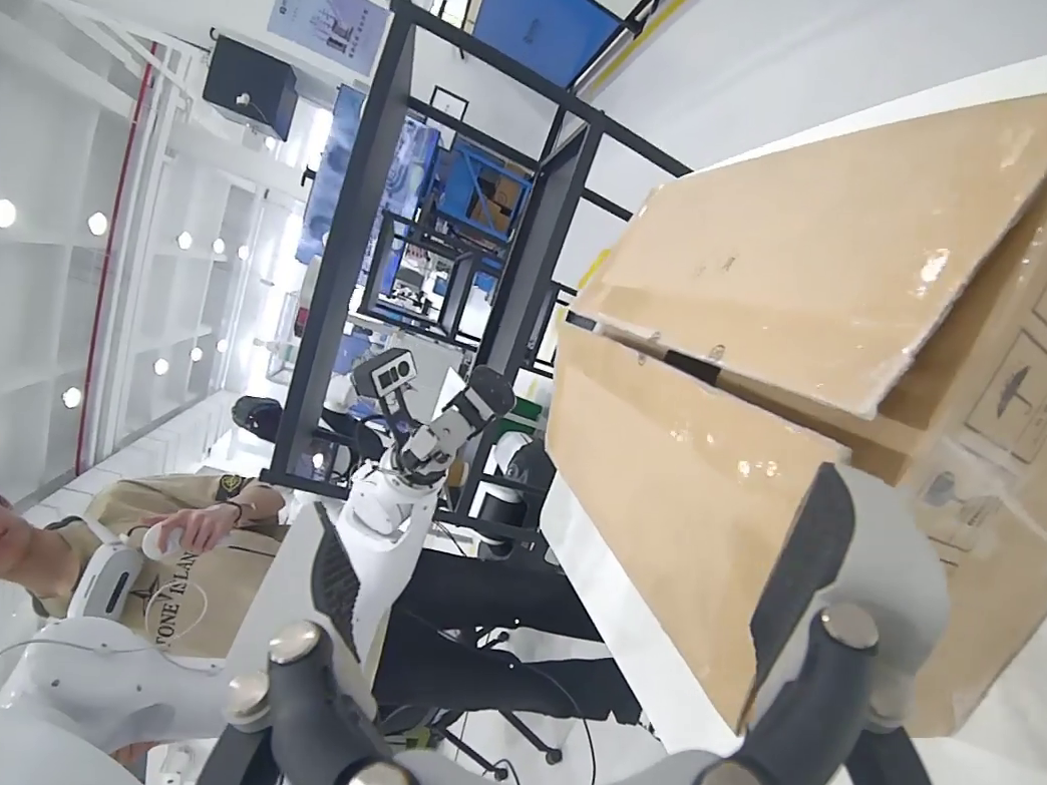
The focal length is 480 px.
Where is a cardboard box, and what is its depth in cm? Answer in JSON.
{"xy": [976, 307], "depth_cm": 14.1}
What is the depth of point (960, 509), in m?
0.164
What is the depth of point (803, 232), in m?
0.208
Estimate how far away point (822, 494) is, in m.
0.094
